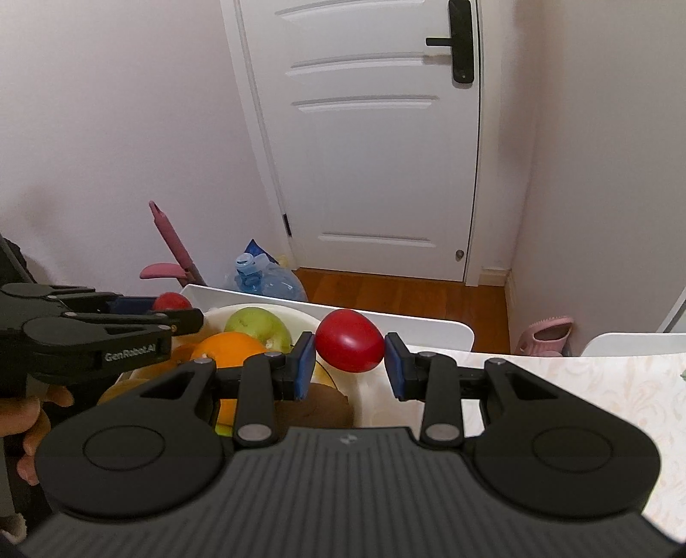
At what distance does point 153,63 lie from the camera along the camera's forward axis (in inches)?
23.75

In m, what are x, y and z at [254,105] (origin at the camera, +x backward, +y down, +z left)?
(-1.013, -0.579, 0.334)

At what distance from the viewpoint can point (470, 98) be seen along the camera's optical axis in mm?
830

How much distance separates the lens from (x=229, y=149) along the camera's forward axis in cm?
100.4

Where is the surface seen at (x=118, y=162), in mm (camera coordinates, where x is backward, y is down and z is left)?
(-591, -248, 544)

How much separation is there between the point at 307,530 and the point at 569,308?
743 mm

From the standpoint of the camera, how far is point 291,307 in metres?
0.263

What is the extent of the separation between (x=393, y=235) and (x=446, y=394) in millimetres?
1206

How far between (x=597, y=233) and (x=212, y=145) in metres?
1.065

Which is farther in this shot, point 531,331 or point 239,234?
point 239,234

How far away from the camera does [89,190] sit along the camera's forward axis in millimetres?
523

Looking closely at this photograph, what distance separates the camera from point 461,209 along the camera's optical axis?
1095mm

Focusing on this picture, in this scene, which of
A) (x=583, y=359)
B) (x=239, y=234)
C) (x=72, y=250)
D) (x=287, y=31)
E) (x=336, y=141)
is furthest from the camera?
(x=239, y=234)

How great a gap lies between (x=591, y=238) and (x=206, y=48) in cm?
116.3

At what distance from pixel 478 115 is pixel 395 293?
785 millimetres

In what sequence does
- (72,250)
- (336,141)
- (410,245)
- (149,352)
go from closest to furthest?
(149,352), (72,250), (336,141), (410,245)

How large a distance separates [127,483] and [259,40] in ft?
3.844

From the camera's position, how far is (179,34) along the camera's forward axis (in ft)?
2.135

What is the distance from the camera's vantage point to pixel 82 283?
0.528 metres

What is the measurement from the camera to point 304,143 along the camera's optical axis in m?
1.083

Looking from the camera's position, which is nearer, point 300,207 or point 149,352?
point 149,352

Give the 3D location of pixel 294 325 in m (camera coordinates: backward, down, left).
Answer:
(-0.254, 0.047, 0.043)

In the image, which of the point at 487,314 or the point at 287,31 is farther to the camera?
the point at 487,314
